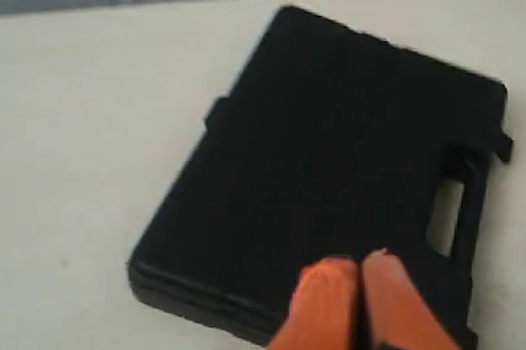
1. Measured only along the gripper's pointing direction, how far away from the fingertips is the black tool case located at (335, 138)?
Roughly 15.0 in.
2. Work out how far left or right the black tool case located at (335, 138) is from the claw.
Left 0.6 in.
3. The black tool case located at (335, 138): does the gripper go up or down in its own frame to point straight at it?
Down.
